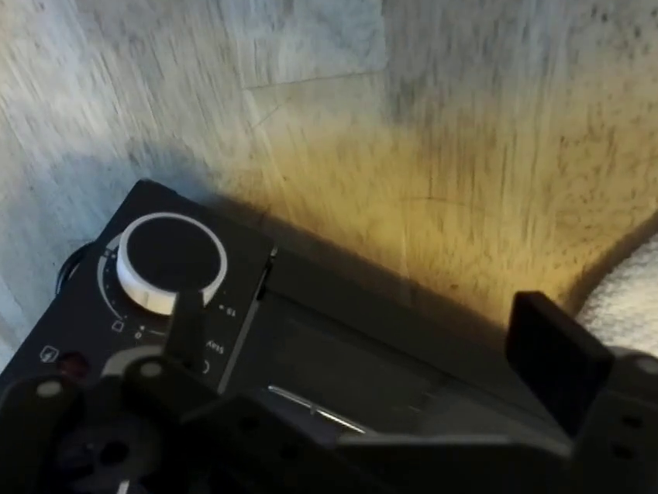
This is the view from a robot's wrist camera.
Q1. Find the true width of the round knob. [mm] Tell me briefly.
A1. Around 43 millimetres across.

